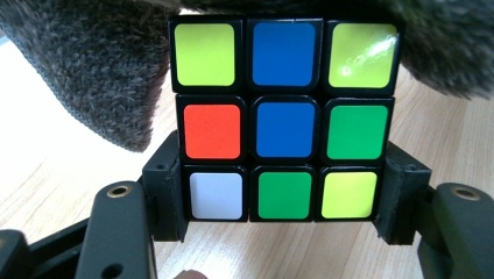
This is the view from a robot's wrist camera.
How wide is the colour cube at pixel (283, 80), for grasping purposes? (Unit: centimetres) 6.1
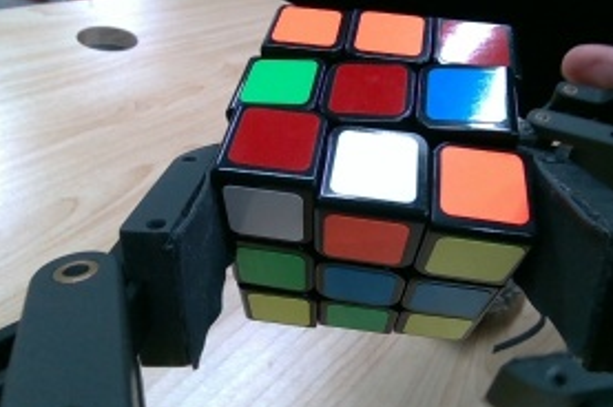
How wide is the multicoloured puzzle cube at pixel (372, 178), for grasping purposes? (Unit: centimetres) 5.9
